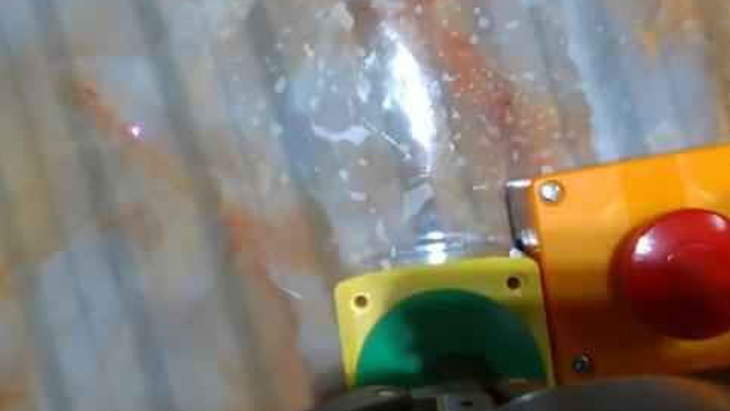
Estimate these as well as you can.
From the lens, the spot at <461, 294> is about 22 cm away.
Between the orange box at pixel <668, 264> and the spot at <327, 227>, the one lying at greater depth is the spot at <327, 227>.
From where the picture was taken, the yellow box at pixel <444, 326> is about 21 cm away.
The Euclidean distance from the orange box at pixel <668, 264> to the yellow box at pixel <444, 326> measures 7 cm.
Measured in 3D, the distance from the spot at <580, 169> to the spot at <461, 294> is 6 cm.
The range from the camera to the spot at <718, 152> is 23 cm.
